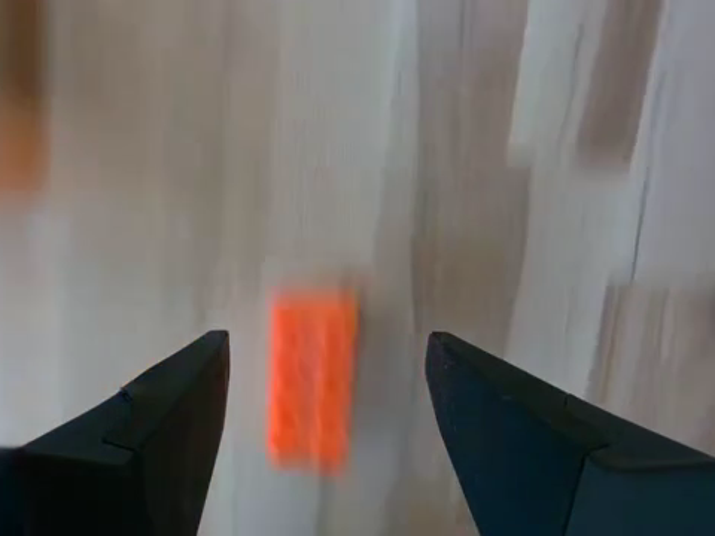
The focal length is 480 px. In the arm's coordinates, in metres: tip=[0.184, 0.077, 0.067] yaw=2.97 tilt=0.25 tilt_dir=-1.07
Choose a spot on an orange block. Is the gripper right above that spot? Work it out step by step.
Orange block: pixel (313, 329)
Where the gripper would land: (352, 290)
Error right in the picture ≈ -0.013 m
Error up in the picture ≈ -0.013 m
Picture right, in the arm's axes = (cos(yaw), sin(yaw)) = (cos(2.97), sin(2.97)) = (-0.985, 0.171)
Picture up, in the arm's axes = (-sin(yaw), cos(yaw)) = (-0.171, -0.985)
Move = error right · picture right + error up · picture up = -0.013 · (-0.985, 0.171) + (-0.013) · (-0.171, -0.985) = (0.015, 0.011) m
New position = tip + move = (0.184, 0.077) + (0.015, 0.011) = (0.199, 0.088) m
Distance to move = √(0.015² + 0.011²) = 0.019 m
Lined up (within 0.02 m)? 0.019 < 0.02, so yes
